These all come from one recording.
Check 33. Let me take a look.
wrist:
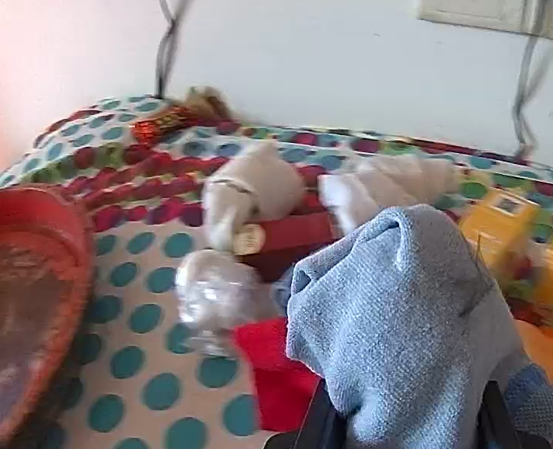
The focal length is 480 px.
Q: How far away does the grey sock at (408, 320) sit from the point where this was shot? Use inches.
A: 3.6 in
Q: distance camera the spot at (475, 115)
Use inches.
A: 14.3 in
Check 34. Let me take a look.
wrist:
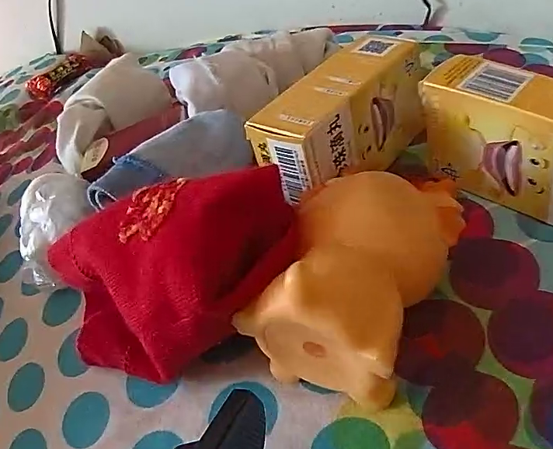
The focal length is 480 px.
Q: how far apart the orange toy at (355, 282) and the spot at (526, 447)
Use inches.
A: 2.7 in
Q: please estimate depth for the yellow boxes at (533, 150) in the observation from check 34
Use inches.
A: 5.9 in
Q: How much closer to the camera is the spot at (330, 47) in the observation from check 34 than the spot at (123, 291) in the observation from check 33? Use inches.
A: 1.9 in
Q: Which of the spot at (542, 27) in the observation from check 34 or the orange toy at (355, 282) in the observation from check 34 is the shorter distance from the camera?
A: the orange toy at (355, 282) in the observation from check 34
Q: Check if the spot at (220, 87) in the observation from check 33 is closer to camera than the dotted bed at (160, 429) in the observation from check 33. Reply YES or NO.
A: NO
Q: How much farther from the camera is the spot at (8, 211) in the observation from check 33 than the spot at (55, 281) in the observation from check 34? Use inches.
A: 7.1 in
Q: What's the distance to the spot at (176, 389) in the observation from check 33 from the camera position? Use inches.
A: 9.7 in
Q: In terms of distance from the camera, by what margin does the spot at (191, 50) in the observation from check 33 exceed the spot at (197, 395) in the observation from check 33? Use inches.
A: 8.8 in
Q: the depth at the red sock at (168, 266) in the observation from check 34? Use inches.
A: 5.2 in
